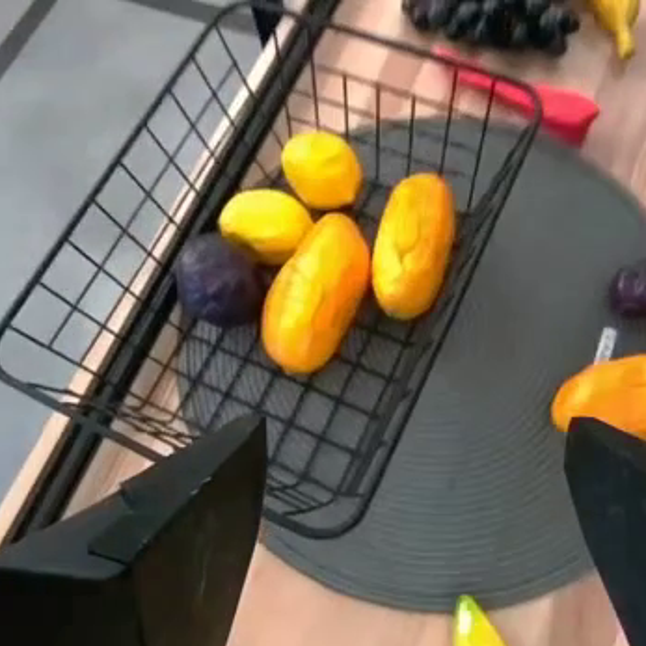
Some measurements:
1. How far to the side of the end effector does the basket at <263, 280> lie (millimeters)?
The TCP must translate sideways to align with the basket at <263, 280>, by 88 mm left.
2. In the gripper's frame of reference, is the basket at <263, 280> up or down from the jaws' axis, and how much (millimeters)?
The gripper's vertical error to the basket at <263, 280>, expressed in its own frame, is 48 mm down.
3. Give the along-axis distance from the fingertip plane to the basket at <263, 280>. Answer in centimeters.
Along the tool axis, the basket at <263, 280> sits beyond the tool tip by 31.2 cm.
